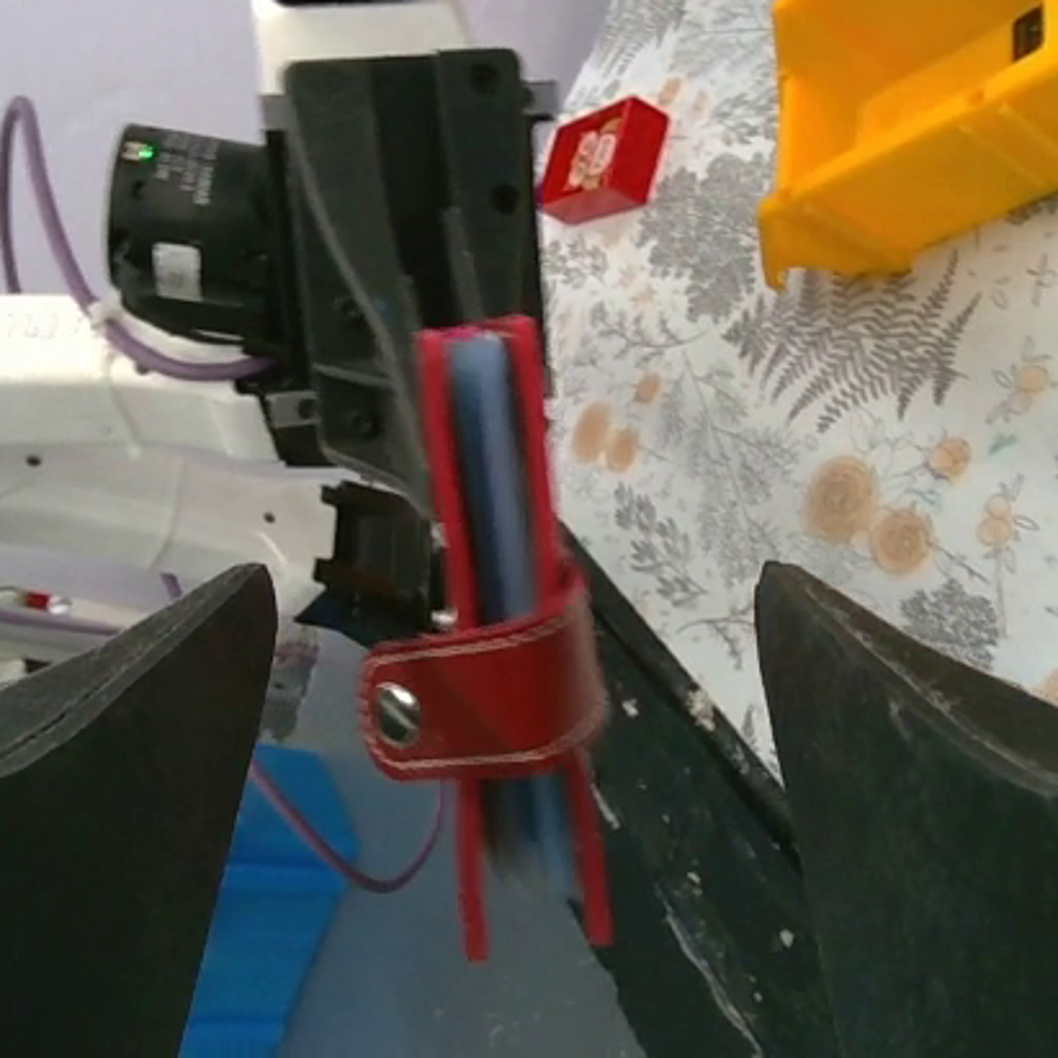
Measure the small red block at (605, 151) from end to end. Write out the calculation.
Real size ≈ 8.0 cm
Edge pixels: (589, 220), (618, 103)
Size in pixels = √((618 - 589)² + (220 - 103)²) = 121 px
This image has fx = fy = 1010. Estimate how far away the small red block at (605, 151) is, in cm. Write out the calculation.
Depth = focal length · real size / size in pixels = 1010 · 8.0 / 121 = 66.8 cm
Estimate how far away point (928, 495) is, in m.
0.413
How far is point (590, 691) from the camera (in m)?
0.155
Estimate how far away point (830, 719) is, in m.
0.113
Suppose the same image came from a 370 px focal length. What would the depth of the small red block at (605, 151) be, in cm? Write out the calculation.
Depth = focal length · real size / size in pixels = 370 · 8.0 / 121 = 24.5 cm
